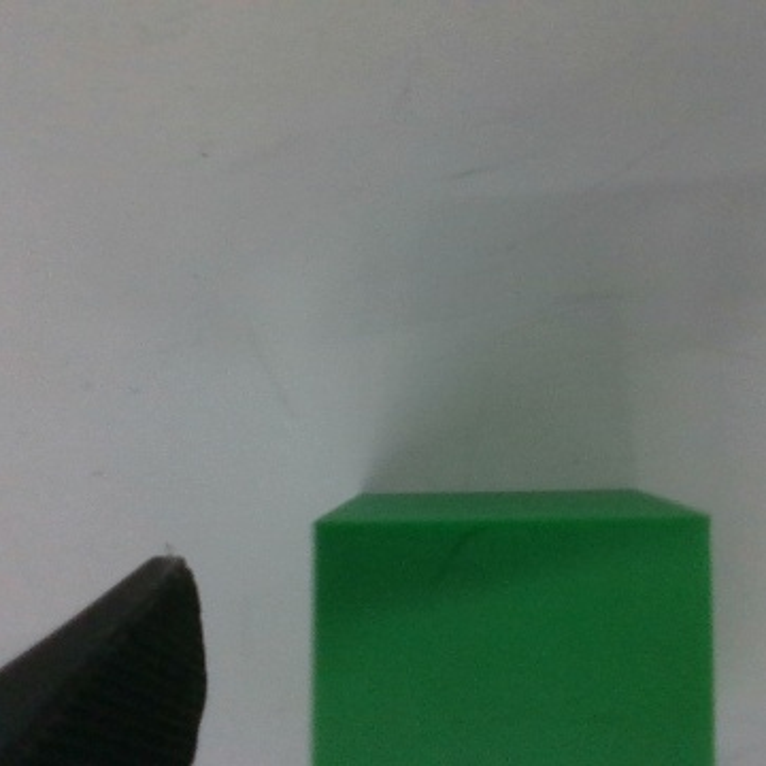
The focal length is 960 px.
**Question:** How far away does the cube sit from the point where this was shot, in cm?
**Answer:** 11.5 cm.

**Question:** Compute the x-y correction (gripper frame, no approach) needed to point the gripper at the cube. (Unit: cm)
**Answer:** Right: 0.2 cm, then up: 0.5 cm.

